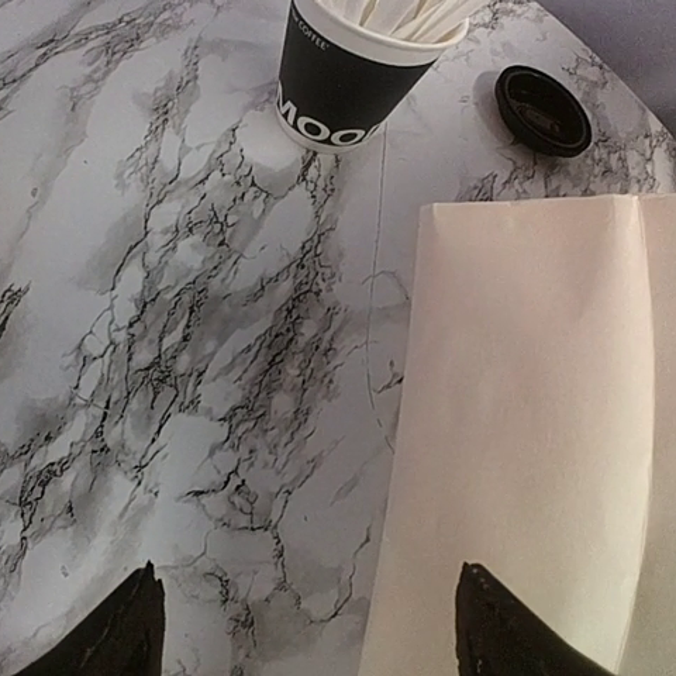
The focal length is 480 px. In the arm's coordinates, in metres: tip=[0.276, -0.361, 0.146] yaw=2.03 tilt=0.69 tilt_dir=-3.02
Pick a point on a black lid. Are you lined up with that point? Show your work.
Black lid: pixel (538, 109)
Going straight down, the gripper lands at: (237, 515)
Offset right in the picture: about 0.239 m
Offset up in the picture: about 0.296 m
Picture right, in the arm's axes = (cos(yaw), sin(yaw)) = (cos(2.03), sin(2.03)) = (-0.443, 0.896)
Picture up, in the arm's axes = (-sin(yaw), cos(yaw)) = (-0.896, -0.443)
Move = offset right * picture right + offset up * picture up = 0.239 * (-0.443, 0.896) + 0.296 * (-0.896, -0.443) = (-0.371, 0.083) m
New position = tip + move = (0.276, -0.361) + (-0.371, 0.083) = (-0.095, -0.278) m
Length of the move = sqrt((-0.371)^2 + 0.083^2) = 0.380 m
Lined up (within 0.02 m)? 0.380 >= 0.02, so no
